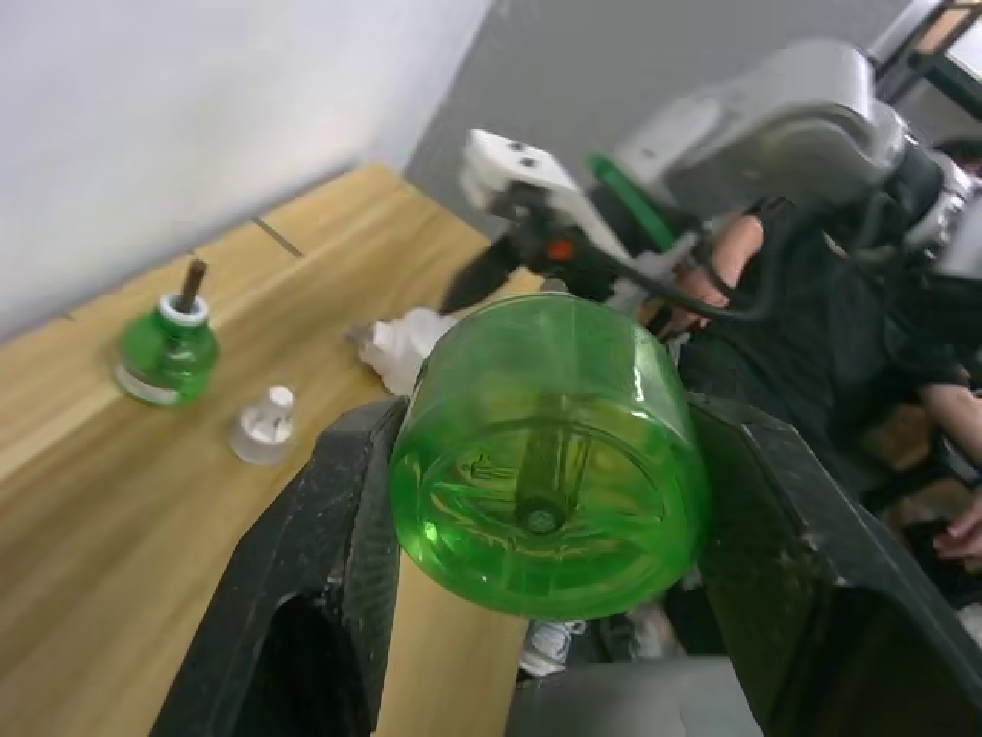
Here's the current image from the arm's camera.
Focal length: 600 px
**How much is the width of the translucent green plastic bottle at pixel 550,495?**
4.1 centimetres

